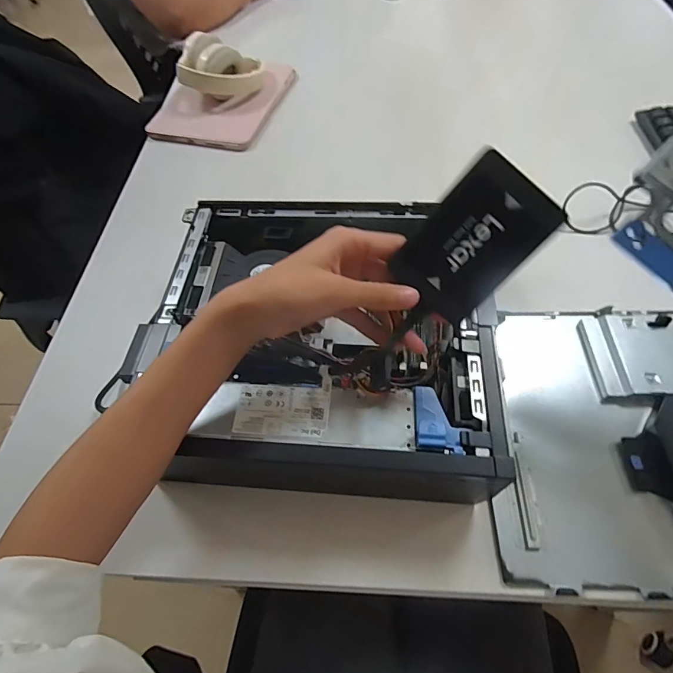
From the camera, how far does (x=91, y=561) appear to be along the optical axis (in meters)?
0.278

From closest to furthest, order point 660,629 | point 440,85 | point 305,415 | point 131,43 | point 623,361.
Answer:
point 305,415 → point 623,361 → point 440,85 → point 660,629 → point 131,43

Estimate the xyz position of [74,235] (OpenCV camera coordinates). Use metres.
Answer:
(-0.500, -0.191, 0.784)

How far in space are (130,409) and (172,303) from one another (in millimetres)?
154

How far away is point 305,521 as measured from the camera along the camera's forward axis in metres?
0.388

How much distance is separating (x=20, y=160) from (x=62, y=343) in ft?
0.993

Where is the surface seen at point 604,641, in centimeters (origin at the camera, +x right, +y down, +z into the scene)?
(60.0, 68.5, 92.7)

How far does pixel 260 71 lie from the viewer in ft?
2.451

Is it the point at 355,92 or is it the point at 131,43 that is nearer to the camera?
the point at 355,92

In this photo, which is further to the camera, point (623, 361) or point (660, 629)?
point (660, 629)

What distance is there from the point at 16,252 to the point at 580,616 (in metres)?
1.371

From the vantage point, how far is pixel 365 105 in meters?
0.749

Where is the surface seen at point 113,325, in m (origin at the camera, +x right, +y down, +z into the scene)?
(-0.308, -0.014, 0.569)

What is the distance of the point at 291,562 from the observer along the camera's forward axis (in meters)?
0.374

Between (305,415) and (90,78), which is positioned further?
(90,78)

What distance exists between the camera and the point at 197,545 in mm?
370

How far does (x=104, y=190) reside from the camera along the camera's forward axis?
0.825m

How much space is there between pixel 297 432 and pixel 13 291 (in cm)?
71.2

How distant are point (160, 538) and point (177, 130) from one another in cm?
63.5

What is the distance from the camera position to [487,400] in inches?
12.79

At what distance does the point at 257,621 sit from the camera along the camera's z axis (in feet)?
1.862

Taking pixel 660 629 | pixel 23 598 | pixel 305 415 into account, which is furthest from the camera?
pixel 660 629

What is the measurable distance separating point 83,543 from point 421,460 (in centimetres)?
23.6
